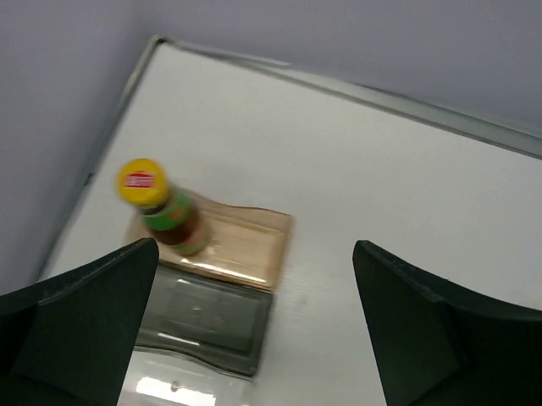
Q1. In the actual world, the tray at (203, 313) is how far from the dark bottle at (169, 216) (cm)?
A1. 16.6

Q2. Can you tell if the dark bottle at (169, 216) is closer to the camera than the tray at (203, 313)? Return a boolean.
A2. true

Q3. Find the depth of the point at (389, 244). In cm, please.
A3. 41.4

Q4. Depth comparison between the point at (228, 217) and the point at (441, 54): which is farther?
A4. point at (441, 54)

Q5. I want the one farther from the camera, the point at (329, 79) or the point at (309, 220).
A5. point at (329, 79)

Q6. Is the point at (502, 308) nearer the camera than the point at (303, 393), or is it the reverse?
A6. point at (502, 308)

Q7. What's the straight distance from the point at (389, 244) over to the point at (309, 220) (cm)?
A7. 10.5

